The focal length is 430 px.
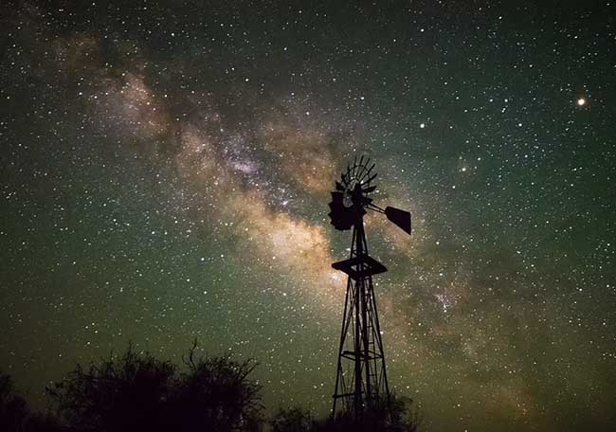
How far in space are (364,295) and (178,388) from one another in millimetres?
8026

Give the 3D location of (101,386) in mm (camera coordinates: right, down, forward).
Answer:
(-7489, 6180, 15742)

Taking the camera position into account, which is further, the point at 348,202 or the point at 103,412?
the point at 348,202

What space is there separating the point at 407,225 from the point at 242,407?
10.0 metres

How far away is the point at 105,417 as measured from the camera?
14.9 metres

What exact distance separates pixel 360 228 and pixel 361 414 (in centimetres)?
709

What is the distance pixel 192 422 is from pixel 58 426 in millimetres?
5978

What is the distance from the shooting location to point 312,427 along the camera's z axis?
799 inches

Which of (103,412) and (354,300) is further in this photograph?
(354,300)

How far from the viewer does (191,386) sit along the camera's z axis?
16.7m

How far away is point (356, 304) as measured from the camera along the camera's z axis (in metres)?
17.3

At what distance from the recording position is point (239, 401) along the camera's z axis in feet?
56.5

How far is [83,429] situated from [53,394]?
3455 millimetres

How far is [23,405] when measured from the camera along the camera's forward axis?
27391 millimetres

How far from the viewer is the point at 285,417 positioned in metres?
27.8

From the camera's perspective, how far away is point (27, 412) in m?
26.3

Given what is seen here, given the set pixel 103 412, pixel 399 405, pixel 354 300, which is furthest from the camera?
pixel 399 405

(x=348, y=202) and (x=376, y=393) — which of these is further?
(x=348, y=202)

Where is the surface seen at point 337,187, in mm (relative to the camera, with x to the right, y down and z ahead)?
(1339, -1297, 19438)

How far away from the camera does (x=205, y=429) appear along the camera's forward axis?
50.3ft

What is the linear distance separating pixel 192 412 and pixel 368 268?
853 cm

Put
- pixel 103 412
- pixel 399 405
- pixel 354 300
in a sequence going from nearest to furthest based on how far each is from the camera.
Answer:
pixel 103 412
pixel 354 300
pixel 399 405

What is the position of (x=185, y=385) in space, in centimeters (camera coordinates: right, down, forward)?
(-475, 655, 1677)
